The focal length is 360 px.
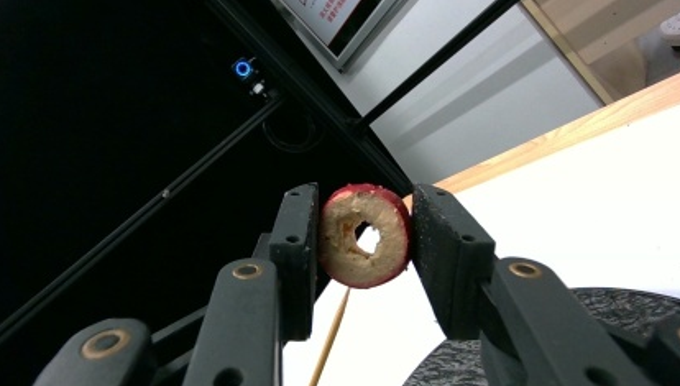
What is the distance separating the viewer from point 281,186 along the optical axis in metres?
1.46

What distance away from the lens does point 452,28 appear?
1.39m

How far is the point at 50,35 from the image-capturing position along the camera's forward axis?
3.792 feet

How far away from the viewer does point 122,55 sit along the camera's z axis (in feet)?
4.15

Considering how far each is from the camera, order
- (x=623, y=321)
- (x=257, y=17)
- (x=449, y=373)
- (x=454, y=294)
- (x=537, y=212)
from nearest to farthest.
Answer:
(x=454, y=294) < (x=623, y=321) < (x=449, y=373) < (x=537, y=212) < (x=257, y=17)

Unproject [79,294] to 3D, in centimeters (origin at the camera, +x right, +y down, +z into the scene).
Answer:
(-75.7, 29.7, 102.4)

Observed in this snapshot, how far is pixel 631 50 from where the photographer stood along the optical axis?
142.6 centimetres

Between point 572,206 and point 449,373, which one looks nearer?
point 449,373

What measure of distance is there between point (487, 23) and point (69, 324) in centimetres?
147.1

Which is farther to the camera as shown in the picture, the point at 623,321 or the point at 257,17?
the point at 257,17

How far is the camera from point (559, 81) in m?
1.30

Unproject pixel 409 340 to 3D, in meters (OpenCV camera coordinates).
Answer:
(0.060, 0.128, 0.307)

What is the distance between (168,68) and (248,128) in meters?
0.37

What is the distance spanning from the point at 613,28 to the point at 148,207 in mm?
1640

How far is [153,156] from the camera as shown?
1231 mm

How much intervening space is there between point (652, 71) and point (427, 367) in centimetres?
186.8

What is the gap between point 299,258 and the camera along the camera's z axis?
7.3 cm
